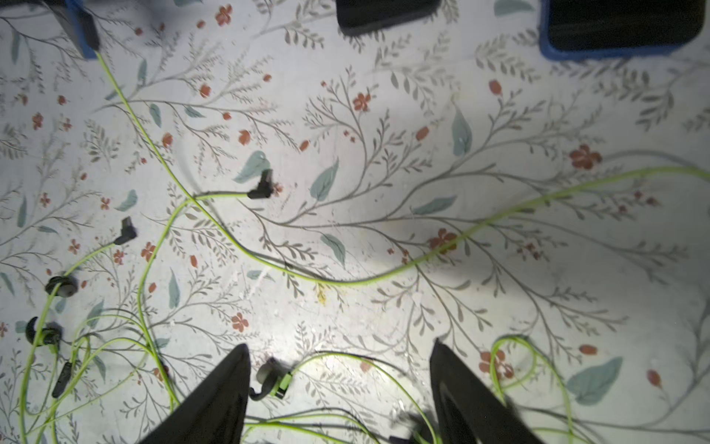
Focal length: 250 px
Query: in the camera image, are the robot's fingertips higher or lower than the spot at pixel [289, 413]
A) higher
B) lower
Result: A) higher
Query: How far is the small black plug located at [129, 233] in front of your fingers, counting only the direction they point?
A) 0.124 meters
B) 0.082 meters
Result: A) 0.124 meters
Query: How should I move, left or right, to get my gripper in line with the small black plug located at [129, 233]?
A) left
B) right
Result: A) left
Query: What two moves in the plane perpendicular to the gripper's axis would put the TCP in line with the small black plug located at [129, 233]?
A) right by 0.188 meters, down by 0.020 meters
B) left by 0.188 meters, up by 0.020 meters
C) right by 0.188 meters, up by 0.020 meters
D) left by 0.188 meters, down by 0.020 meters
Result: D) left by 0.188 meters, down by 0.020 meters
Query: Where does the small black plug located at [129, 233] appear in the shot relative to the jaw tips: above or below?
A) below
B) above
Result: B) above
